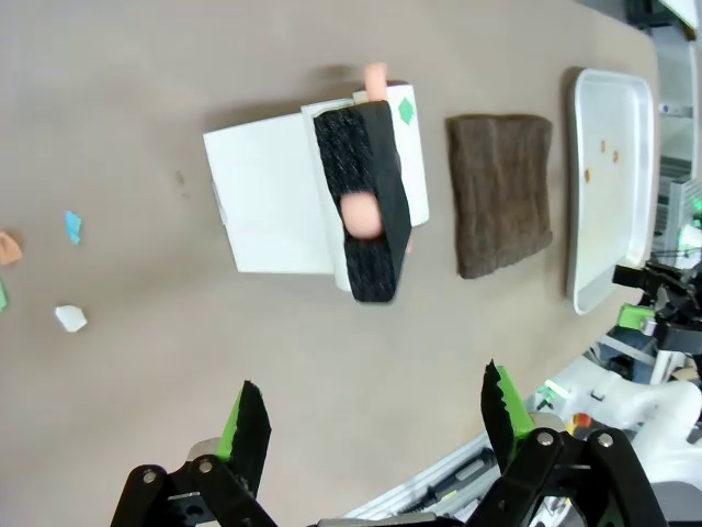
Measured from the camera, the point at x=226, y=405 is 317 millimeters away.
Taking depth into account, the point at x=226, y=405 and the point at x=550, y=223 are 427 millimeters apart.
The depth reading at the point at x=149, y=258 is 251 millimeters.
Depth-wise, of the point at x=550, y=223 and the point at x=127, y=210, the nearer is the point at x=127, y=210.
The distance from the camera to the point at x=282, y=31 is 246 millimeters.
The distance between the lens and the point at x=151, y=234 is 247 millimeters.
